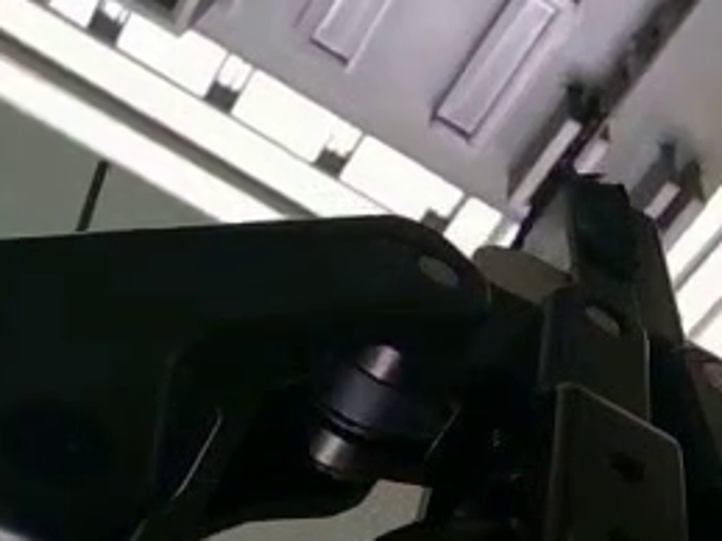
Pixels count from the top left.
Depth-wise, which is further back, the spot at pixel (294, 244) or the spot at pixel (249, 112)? From the camera's viewpoint, the farther of the spot at pixel (294, 244) and the spot at pixel (249, 112) is the spot at pixel (249, 112).
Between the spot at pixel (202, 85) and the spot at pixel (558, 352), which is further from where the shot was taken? As for the spot at pixel (558, 352) and the spot at pixel (202, 85), the farther away is the spot at pixel (202, 85).
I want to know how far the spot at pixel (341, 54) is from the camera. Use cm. The distance from the camera to the spot at pixel (341, 54) is 33.4 cm.
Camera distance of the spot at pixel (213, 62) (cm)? Relative to the camera, the spot at pixel (213, 62) sits at a depth of 35.5 cm.
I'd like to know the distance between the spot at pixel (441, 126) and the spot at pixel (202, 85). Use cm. The spot at pixel (441, 126) and the spot at pixel (202, 85) are 7.8 cm apart.
